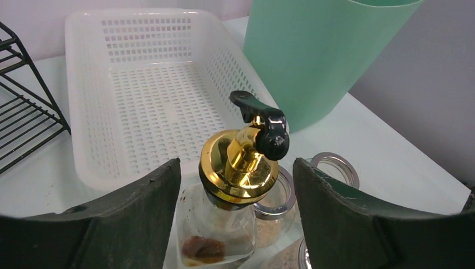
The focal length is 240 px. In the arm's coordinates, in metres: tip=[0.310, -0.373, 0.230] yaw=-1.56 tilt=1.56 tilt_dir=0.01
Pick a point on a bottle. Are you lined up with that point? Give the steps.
Bottle: at (241, 152)
Going straight down, the gripper lands at: (203, 254)
Gap right in the picture: about -0.008 m (measured parallel to the ground, though from here the point appears right of the landing spot)
Gap up in the picture: about -0.026 m (measured parallel to the ground, though from here the point appears above the landing spot)
Picture right, in the arm's axes = (cos(yaw), sin(yaw)) = (cos(-1.56), sin(-1.56)) = (0.011, -1.000)
Picture up, in the arm's axes = (-sin(yaw), cos(yaw)) = (1.000, 0.011)
Move = gap right * picture right + gap up * picture up = -0.008 * (0.011, -1.000) + (-0.026) * (1.000, 0.011) = (-0.026, 0.008) m
Target = tip + move = (0.310, -0.373) + (-0.026, 0.008) = (0.284, -0.365) m
Distance to move = sqrt((-0.026)^2 + 0.008^2) = 0.027 m
Lined up (within 0.02 m)? 0.027 >= 0.02, so no
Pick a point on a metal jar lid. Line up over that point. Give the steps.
Metal jar lid: at (327, 158)
Going straight down, the gripper lands at: (203, 254)
Gap right in the picture: about 0.148 m
Gap up in the picture: about 0.102 m
Picture right, in the arm's axes = (cos(yaw), sin(yaw)) = (cos(-1.56), sin(-1.56)) = (0.011, -1.000)
Picture up, in the arm's axes = (-sin(yaw), cos(yaw)) = (1.000, 0.011)
Move = gap right * picture right + gap up * picture up = 0.148 * (0.011, -1.000) + 0.102 * (1.000, 0.011) = (0.104, -0.147) m
Target = tip + move = (0.310, -0.373) + (0.104, -0.147) = (0.414, -0.520) m
Distance to move = sqrt(0.104^2 + (-0.147)^2) = 0.180 m
Lined up to begin with (within 0.02 m)? 0.180 >= 0.02, so no
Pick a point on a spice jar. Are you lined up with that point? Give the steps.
Spice jar: at (274, 209)
Going straight down, the gripper lands at: (203, 254)
Gap right in the picture: about 0.066 m
Gap up in the picture: about 0.025 m
Picture right, in the arm's axes = (cos(yaw), sin(yaw)) = (cos(-1.56), sin(-1.56)) = (0.011, -1.000)
Picture up, in the arm's axes = (-sin(yaw), cos(yaw)) = (1.000, 0.011)
Move = gap right * picture right + gap up * picture up = 0.066 * (0.011, -1.000) + 0.025 * (1.000, 0.011) = (0.026, -0.066) m
Target = tip + move = (0.310, -0.373) + (0.026, -0.066) = (0.336, -0.439) m
Distance to move = sqrt(0.026^2 + (-0.066)^2) = 0.071 m
Lined up (within 0.02 m)? 0.071 >= 0.02, so no
